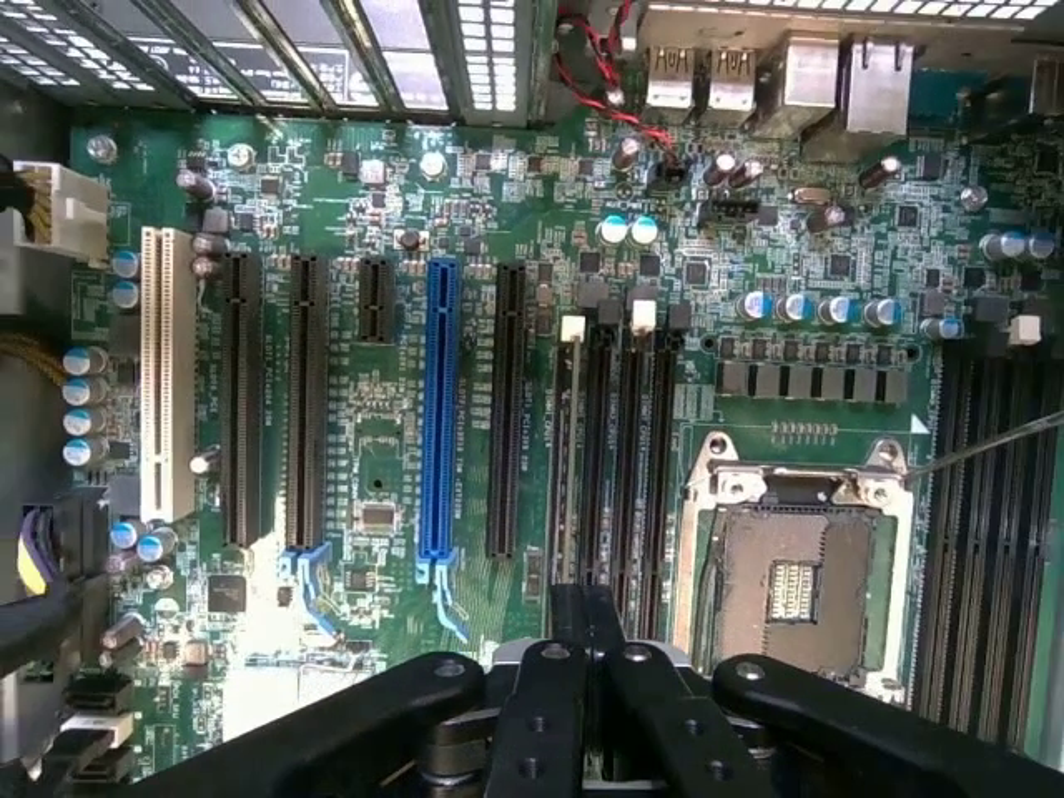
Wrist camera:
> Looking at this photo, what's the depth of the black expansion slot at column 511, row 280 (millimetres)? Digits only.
195
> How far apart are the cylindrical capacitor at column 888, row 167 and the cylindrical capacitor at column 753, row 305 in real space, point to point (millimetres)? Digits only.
56
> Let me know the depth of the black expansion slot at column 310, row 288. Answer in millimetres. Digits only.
194
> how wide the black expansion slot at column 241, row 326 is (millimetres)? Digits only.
12
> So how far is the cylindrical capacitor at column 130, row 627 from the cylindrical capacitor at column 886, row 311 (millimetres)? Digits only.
254
